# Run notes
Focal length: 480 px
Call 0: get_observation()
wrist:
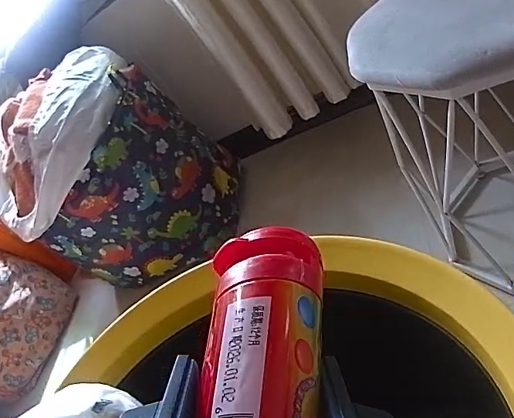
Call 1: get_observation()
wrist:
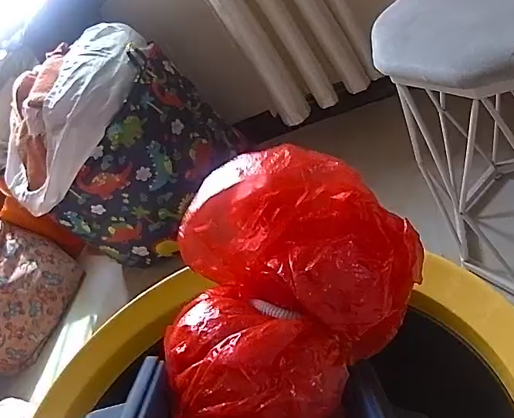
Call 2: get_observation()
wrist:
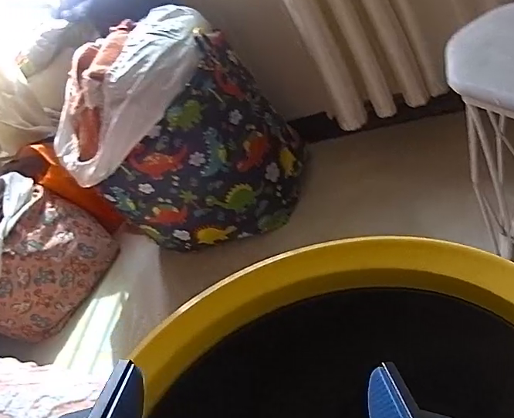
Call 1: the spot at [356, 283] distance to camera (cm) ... 10.9
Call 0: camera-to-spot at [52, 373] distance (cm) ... 129.6
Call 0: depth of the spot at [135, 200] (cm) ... 107.8
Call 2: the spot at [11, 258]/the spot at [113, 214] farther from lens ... spot at [113, 214]
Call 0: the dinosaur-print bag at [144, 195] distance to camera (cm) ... 108.4
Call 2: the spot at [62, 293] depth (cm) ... 137.6
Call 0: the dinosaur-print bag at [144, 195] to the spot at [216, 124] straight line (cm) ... 37.8
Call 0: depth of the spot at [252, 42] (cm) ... 107.7
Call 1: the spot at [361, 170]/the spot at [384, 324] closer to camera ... spot at [384, 324]
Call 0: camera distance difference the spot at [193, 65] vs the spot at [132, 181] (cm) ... 17.7
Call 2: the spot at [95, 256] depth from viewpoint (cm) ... 147.9
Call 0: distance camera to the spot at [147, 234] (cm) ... 113.1
